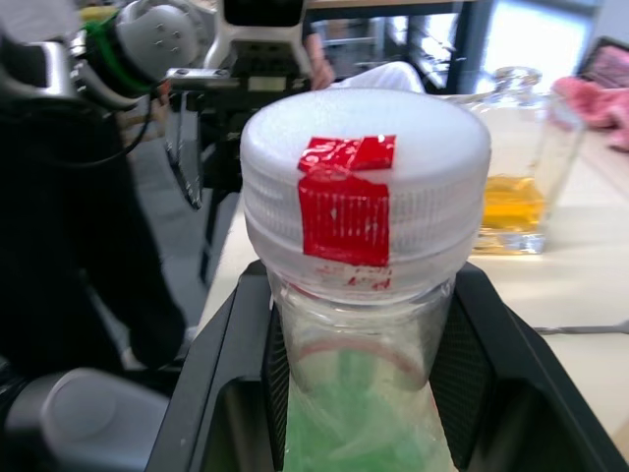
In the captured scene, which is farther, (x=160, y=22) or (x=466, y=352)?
(x=160, y=22)

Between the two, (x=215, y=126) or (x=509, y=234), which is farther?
(x=509, y=234)

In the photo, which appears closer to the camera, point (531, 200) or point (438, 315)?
point (438, 315)

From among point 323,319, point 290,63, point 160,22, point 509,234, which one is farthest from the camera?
point 509,234

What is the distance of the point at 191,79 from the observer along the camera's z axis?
0.182m

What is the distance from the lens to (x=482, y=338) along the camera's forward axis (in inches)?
2.44

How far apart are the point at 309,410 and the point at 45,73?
318 millimetres

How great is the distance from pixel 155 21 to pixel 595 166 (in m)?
0.451

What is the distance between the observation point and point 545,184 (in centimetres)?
28.0

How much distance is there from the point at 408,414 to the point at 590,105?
59.5 cm

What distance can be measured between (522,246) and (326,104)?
0.998ft

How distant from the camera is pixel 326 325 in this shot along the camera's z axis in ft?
0.207

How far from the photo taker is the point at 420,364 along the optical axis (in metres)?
0.071

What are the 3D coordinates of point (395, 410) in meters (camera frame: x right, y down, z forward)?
(0.016, 0.035, 0.076)

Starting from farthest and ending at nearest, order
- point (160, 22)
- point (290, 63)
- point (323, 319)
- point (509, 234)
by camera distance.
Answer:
point (509, 234)
point (160, 22)
point (290, 63)
point (323, 319)

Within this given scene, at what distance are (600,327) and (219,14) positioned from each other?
0.295 metres

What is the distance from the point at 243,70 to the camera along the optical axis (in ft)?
0.618

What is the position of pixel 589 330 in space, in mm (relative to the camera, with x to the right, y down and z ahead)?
(179, 64, 249)

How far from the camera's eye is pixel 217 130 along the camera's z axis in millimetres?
194

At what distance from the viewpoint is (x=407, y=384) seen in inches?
2.85

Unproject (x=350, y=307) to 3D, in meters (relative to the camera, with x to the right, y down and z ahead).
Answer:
(0.005, 0.012, 0.060)

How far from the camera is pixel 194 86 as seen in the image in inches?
7.22

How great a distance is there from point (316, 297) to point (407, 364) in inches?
0.90
